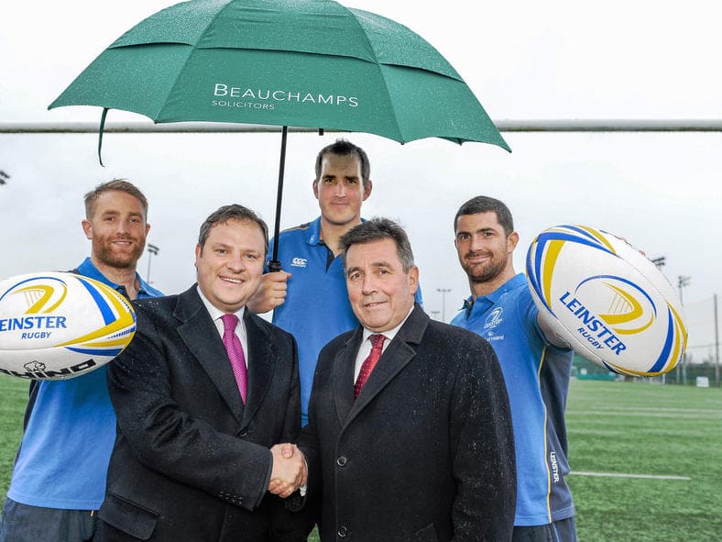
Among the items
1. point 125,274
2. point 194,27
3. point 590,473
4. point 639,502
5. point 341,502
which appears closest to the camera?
point 341,502

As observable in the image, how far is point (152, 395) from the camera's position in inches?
78.1

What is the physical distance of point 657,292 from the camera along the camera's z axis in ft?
7.18

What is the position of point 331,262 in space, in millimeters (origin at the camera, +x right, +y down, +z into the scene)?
(-158, -44, 3146)

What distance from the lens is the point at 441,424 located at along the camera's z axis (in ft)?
6.65

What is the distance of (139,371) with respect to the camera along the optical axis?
2055mm

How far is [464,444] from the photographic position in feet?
6.46

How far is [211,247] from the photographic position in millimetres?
2246

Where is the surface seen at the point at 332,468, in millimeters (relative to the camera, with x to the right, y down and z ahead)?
(-101, 679, 2071)

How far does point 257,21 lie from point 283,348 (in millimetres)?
1331

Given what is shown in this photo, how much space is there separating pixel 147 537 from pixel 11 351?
2.60 feet

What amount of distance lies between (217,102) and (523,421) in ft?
6.11

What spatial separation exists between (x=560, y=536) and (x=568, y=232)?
1.43 metres

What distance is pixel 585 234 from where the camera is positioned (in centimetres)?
235

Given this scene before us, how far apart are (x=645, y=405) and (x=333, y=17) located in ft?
88.0

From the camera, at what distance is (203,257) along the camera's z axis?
89.1 inches

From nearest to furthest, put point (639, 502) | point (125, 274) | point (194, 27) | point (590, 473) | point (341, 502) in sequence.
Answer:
point (341, 502), point (194, 27), point (125, 274), point (639, 502), point (590, 473)

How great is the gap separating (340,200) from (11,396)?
51.1 ft

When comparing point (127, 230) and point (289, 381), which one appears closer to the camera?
point (289, 381)

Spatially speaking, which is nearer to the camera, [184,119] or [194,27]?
[184,119]

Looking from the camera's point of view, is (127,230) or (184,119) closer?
(184,119)

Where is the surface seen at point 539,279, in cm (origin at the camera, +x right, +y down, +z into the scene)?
(69, 3, 236)

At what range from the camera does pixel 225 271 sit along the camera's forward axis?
2228 mm
